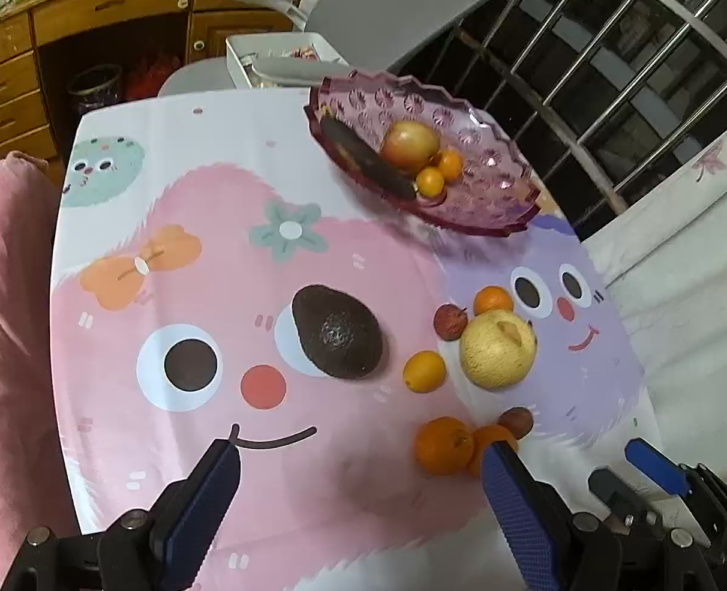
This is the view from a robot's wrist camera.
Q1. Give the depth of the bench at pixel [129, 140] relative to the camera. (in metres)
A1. 0.335 metres

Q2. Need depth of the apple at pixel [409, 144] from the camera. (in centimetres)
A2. 36.9 centimetres

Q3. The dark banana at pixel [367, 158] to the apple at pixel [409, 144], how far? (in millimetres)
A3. 77 millimetres

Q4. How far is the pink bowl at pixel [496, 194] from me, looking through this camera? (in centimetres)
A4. 41.8 centimetres

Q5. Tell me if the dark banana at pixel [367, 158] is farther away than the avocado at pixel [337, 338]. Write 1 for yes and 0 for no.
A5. 1

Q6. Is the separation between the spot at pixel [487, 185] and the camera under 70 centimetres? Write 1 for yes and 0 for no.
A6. 1

